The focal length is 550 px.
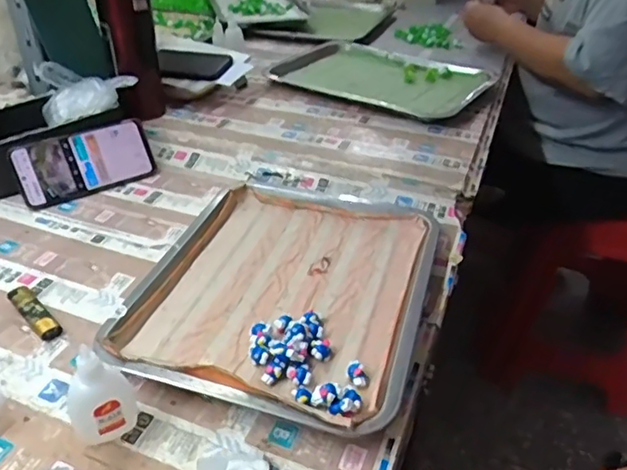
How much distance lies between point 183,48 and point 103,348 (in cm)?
54.3

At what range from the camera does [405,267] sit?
1.889 ft

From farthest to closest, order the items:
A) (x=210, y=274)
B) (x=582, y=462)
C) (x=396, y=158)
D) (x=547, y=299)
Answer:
(x=547, y=299) > (x=582, y=462) > (x=396, y=158) > (x=210, y=274)

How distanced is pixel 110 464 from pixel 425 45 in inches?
34.70

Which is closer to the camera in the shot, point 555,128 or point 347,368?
point 347,368

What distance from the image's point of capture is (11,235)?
0.615 m

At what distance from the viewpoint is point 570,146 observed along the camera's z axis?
0.944 m

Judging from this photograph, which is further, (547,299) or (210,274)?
(547,299)

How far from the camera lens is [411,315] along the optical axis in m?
0.514

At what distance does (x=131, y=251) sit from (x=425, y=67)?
58.7cm

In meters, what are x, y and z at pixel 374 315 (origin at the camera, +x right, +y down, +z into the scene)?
(0.058, 0.076, 0.527)

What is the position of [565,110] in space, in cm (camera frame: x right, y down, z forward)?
(40.8, -20.2, 89.9)

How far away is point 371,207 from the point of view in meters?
0.630

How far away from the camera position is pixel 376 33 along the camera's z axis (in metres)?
1.038

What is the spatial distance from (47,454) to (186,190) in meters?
0.366

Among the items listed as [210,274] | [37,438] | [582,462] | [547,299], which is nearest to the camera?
[37,438]

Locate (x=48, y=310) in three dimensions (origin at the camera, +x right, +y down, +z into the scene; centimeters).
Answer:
(-25.4, 7.2, 52.4)

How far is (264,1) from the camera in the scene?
1.193 metres

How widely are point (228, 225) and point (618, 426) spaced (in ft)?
3.273

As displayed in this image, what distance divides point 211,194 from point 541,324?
0.891 m

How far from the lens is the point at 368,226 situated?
2.044ft

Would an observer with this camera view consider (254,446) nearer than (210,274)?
Yes

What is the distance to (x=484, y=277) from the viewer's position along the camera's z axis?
1.238 metres
